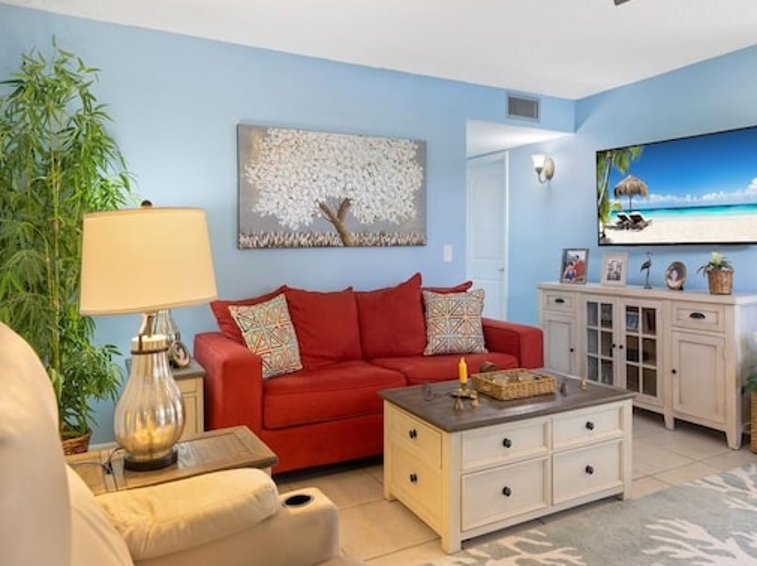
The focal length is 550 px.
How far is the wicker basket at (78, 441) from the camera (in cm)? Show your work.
Endpoints: (62, 447), (90, 440)
Physical span ≈ 13.0 cm
Span in pixels = √((90 − 62)² + (447 − 440)²) = 29 px
Distance = focal length × physical span ÷ span in pixels = 550 × 13.0 ÷ 29 = 246.6 cm
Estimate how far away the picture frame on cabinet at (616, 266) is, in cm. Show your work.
Endpoints: (615, 252), (615, 285)
Physical span ≈ 25.2 cm
Span in pixels = 285 − 252 = 33 px
Distance = focal length × physical span ÷ span in pixels = 550 × 25.2 ÷ 33 = 420.0 cm
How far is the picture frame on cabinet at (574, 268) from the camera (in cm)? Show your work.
Endpoints: (574, 247), (574, 283)
Physical span ≈ 29.5 cm
Span in pixels = 283 − 247 = 36 px
Distance = focal length × physical span ÷ span in pixels = 550 × 29.5 ÷ 36 = 450.7 cm
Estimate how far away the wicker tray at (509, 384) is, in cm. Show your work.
Endpoints: (473, 387), (556, 381)
Physical span ≈ 37.8 cm
Span in pixels = √((556 − 473)² + (387 − 381)²) = 83 px
Distance = focal length × physical span ÷ span in pixels = 550 × 37.8 ÷ 83 = 250.5 cm
